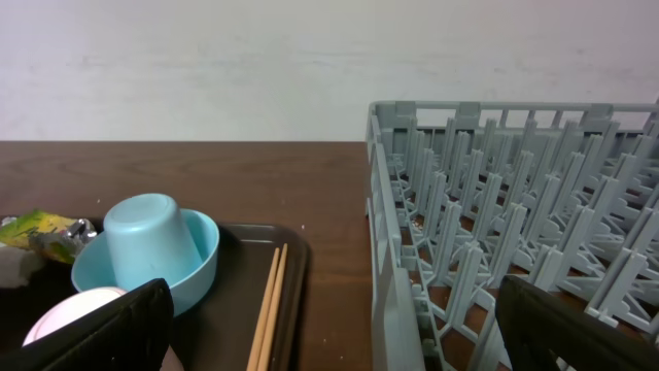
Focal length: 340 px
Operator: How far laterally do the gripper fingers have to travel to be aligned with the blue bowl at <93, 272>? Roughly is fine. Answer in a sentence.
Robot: To line the gripper up with the blue bowl at <93, 272>, it needs to move 8 in to the left.
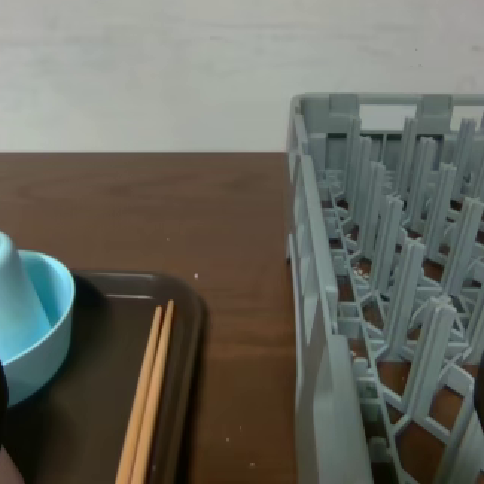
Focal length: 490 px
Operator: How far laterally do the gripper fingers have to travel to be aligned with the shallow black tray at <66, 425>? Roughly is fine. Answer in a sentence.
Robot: To line the gripper up with the shallow black tray at <66, 425>, it needs to move 4 in to the left.
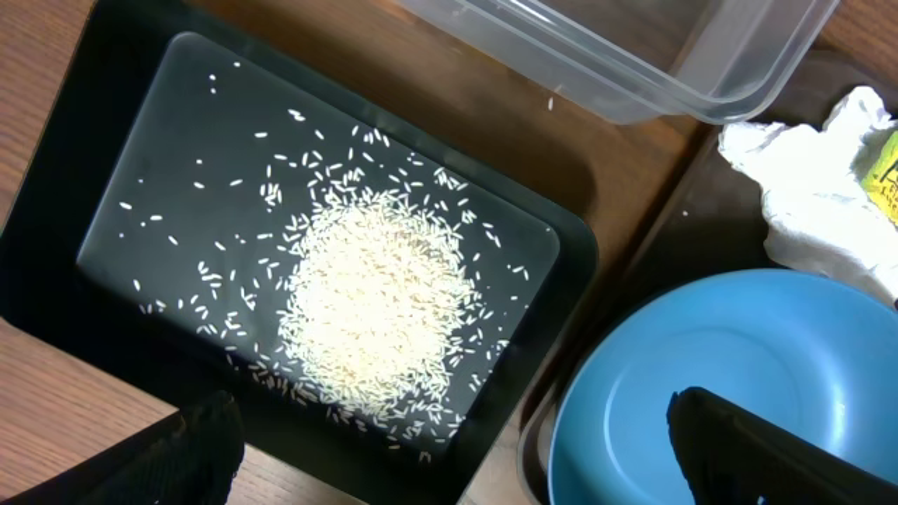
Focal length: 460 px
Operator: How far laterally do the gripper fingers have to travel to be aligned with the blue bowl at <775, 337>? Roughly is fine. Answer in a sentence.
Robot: To line the gripper up with the blue bowl at <775, 337>, it needs to move 7 in to the right.
